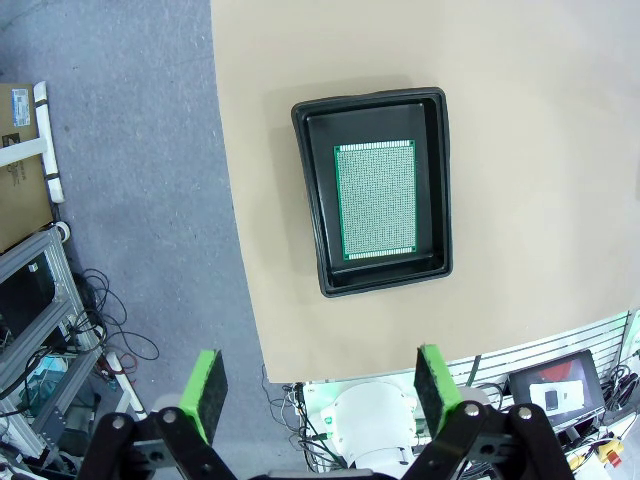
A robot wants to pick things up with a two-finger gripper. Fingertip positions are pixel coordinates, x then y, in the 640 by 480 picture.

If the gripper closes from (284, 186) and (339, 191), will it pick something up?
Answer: Yes

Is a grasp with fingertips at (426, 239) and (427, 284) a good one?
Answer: No

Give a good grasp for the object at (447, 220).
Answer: [[290, 208], [337, 184]]

